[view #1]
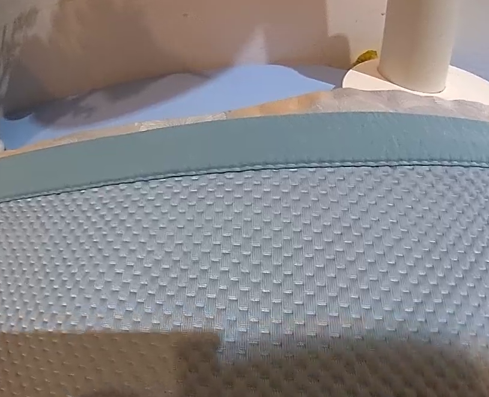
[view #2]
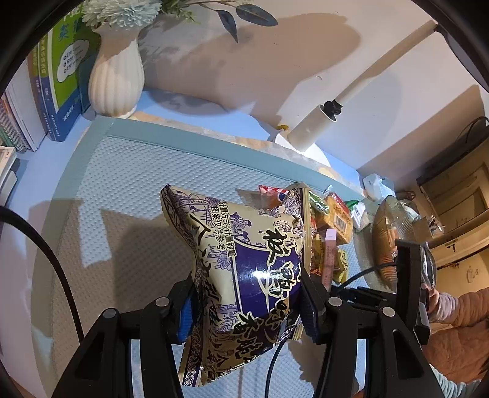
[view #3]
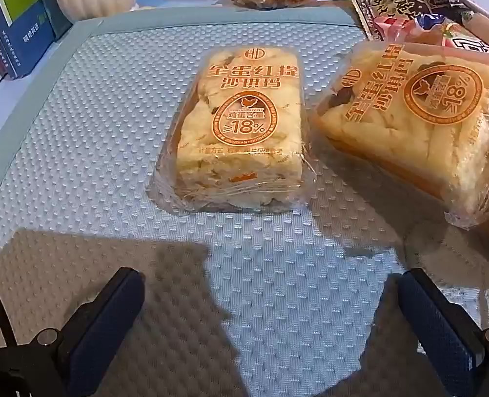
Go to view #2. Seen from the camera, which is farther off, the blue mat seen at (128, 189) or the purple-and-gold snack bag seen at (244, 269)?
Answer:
the blue mat
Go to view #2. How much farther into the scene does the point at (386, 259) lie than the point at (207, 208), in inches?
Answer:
8.2 inches
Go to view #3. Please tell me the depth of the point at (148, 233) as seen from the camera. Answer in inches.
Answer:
4.7 inches
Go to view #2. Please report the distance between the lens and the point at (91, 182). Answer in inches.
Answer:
6.6 inches
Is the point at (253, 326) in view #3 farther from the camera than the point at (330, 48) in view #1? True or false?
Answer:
false
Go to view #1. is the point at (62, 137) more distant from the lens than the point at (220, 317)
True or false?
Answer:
true
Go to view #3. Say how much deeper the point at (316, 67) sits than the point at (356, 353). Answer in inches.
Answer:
3.2 inches
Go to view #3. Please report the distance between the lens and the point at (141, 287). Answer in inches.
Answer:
4.1 inches
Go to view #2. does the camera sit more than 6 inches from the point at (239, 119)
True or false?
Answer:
true
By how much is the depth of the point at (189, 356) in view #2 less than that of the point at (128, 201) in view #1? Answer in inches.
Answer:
3.8 inches
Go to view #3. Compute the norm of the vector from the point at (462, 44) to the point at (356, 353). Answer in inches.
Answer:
6.0 inches
